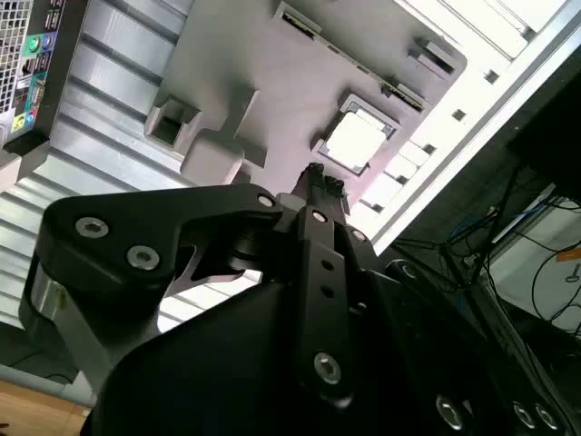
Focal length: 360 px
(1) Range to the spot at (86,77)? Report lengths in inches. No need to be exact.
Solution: approximately 13 inches
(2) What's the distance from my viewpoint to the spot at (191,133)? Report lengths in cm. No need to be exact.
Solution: approximately 33 centimetres
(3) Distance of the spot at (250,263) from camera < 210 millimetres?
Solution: yes
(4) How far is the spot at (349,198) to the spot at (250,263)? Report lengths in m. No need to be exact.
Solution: approximately 0.27 metres
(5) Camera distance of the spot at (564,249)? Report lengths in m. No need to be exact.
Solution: approximately 1.27 metres
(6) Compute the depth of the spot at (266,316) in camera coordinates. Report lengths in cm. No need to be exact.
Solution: approximately 8 centimetres
